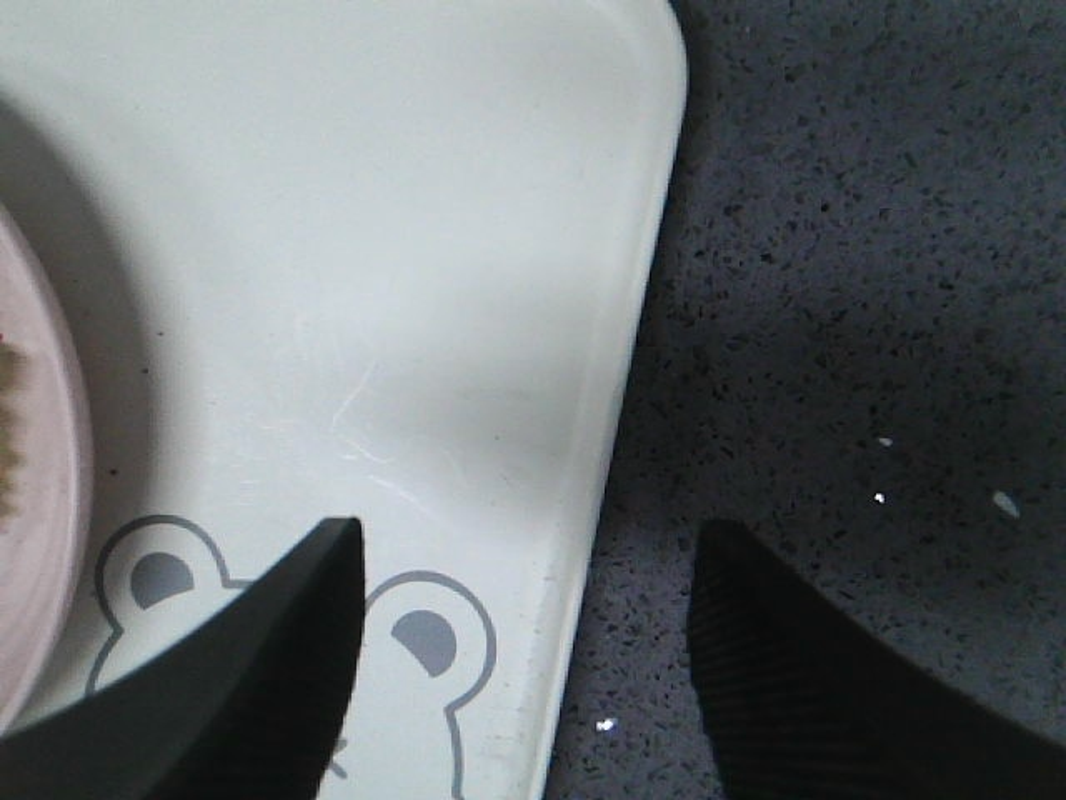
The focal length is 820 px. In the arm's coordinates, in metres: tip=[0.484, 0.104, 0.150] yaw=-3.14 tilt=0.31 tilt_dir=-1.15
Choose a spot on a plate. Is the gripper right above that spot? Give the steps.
Plate: at (45, 487)
Going straight down, the gripper lands at: (567, 466)
Offset right in the picture ≈ -0.129 m
Offset up in the picture ≈ -0.010 m
Picture right, in the arm's axes = (cos(yaw), sin(yaw)) = (cos(-3.14), sin(-3.14)) = (-1.000, -0.002)
Picture up, in the arm's axes = (-sin(yaw), cos(yaw)) = (0.002, -1.000)
Move = offset right * picture right + offset up * picture up = -0.129 * (-1.000, -0.002) + (-0.010) * (0.002, -1.000) = (0.129, 0.010) m
Goal = tip + move = (0.484, 0.104) + (0.129, 0.010) = (0.613, 0.114) m
Distance to move = sqrt(0.129^2 + 0.010^2) = 0.129 m
Lined up (within 0.02 m)? 0.129 >= 0.02, so no
